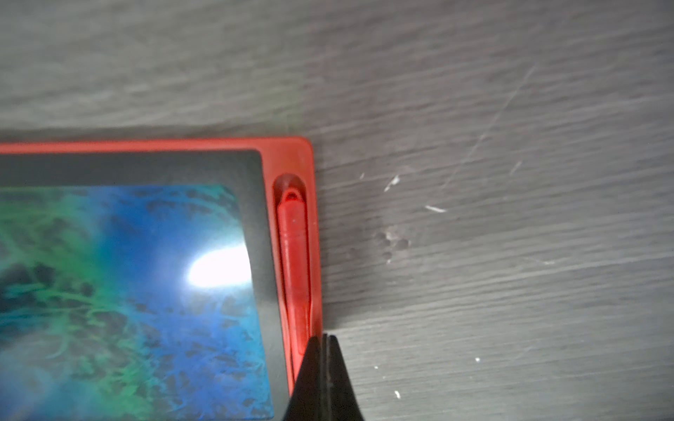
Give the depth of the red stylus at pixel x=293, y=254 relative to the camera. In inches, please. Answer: About 3.2 in.
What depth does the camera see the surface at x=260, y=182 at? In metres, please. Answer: About 0.073 m.
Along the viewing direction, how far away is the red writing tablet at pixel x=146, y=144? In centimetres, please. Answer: It's about 6.8 cm away.
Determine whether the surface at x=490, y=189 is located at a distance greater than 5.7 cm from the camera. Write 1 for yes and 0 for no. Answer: 1
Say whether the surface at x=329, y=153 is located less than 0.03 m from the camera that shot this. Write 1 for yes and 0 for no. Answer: 0
